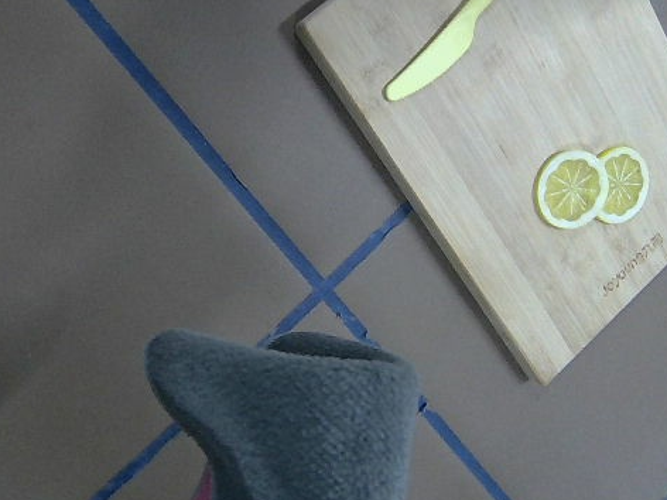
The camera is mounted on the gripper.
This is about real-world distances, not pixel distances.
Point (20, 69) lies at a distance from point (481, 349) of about 366 mm.
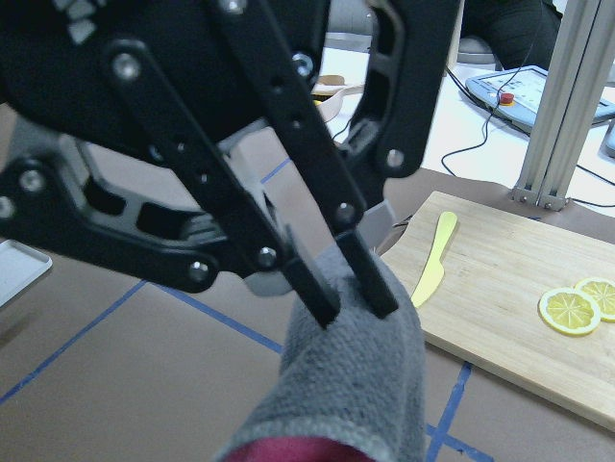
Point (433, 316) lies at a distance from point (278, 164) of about 408 mm.
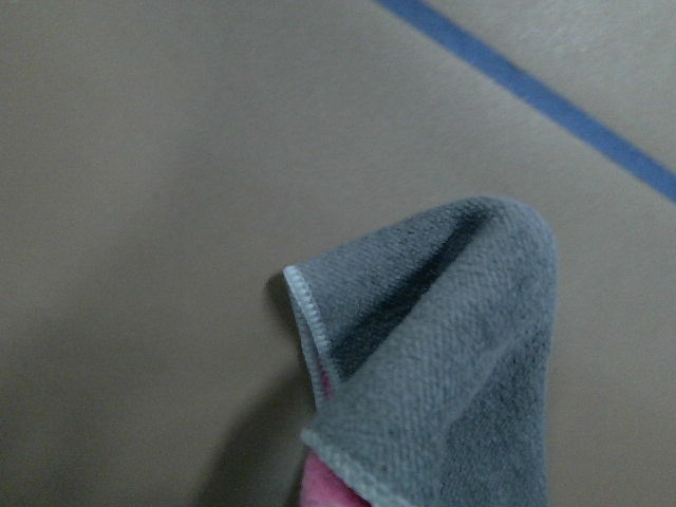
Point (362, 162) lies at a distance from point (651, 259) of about 122 mm.
